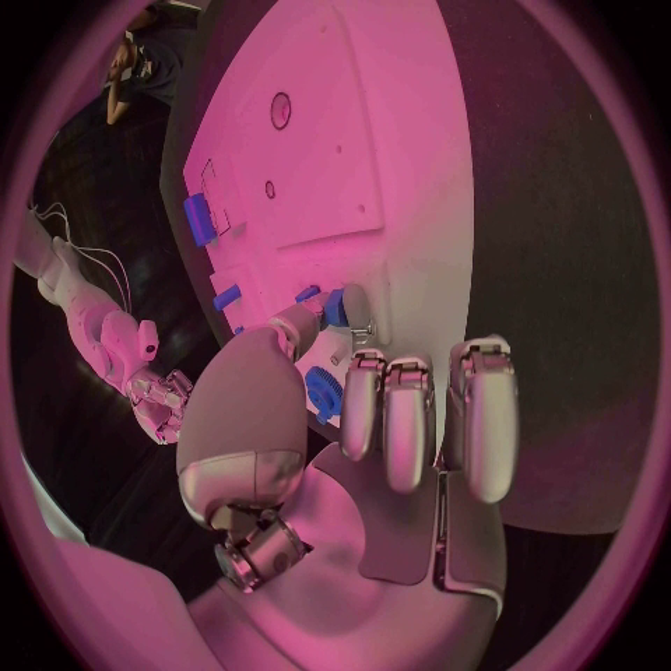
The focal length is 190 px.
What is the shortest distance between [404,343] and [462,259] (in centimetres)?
6.4

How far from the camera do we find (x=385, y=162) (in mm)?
85

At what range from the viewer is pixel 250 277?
0.218 meters

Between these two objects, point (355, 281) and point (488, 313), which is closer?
point (488, 313)

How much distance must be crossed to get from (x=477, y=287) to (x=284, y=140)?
14.8 centimetres

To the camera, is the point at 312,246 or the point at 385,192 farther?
the point at 312,246

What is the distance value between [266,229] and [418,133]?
5.50 inches

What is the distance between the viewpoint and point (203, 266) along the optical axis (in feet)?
1.085

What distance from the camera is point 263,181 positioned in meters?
0.132

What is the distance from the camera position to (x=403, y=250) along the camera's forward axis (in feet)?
0.346

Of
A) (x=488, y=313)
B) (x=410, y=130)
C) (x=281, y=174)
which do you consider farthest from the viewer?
(x=281, y=174)

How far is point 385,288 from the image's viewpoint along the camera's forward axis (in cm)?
12.0

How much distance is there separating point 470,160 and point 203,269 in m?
0.449

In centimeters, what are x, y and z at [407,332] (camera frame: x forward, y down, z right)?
(13.0, -0.2, 5.0)

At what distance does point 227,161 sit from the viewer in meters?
0.144

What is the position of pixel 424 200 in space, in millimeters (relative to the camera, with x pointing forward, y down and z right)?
(85, -58, 46)

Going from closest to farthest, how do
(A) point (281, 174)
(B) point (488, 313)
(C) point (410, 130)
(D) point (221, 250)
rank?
(C) point (410, 130), (B) point (488, 313), (A) point (281, 174), (D) point (221, 250)

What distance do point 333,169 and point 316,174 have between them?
13mm

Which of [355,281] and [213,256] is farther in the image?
[213,256]

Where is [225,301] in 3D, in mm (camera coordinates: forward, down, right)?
(221, -36, -147)

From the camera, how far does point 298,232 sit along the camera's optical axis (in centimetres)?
13.5

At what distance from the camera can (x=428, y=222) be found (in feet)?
0.294

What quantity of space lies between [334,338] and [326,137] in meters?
0.130
